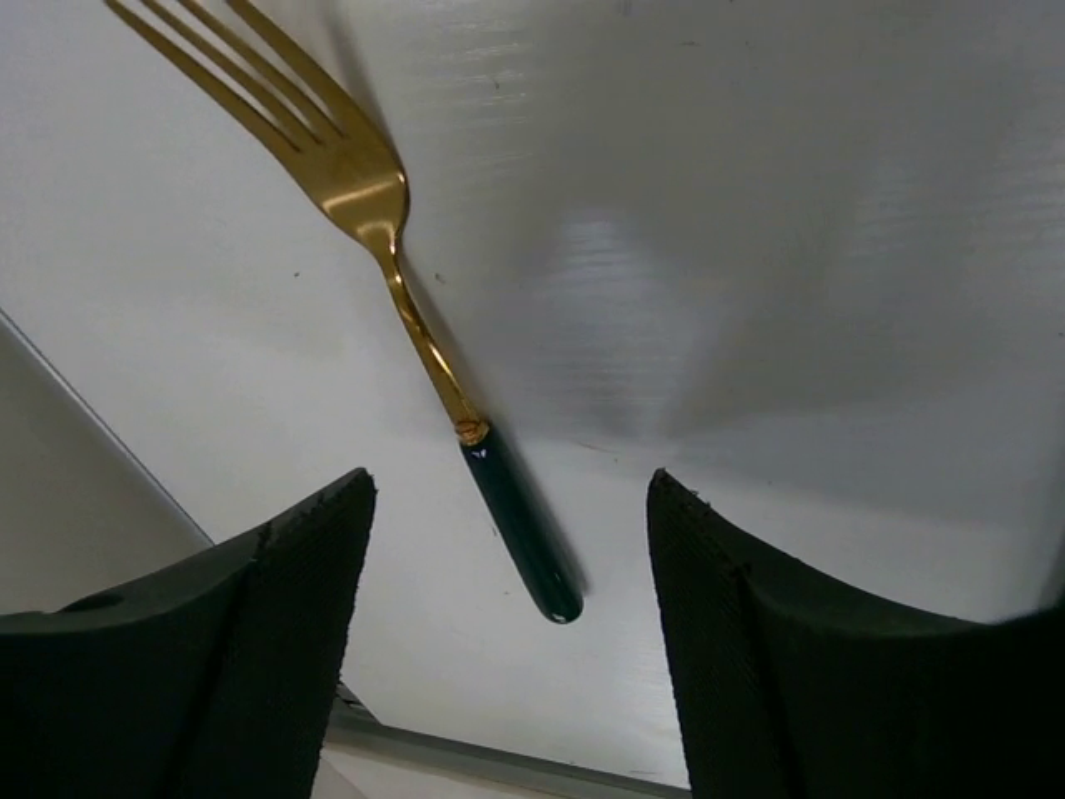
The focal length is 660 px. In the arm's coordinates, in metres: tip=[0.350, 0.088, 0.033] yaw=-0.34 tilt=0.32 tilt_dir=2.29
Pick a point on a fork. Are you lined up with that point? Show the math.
Fork: at (425, 342)
Spot straight below the gripper: (530, 421)
Offset right in the picture ≈ -0.024 m
Offset up in the picture ≈ 0.022 m
Picture right, in the arm's axes = (cos(yaw), sin(yaw)) = (cos(-0.34), sin(-0.34)) = (0.943, -0.333)
Picture up, in the arm's axes = (-sin(yaw), cos(yaw)) = (0.333, 0.943)
Move = offset right × picture right + offset up × picture up = -0.024 × (0.943, -0.333) + 0.022 × (0.333, 0.943) = (-0.015, 0.029) m
New position = tip + move = (0.350, 0.088) + (-0.015, 0.029) = (0.335, 0.117) m
Distance to move = √((-0.015)² + 0.029²) = 0.033 m
Lined up (within 0.02 m)? 0.033 ≥ 0.02, so no
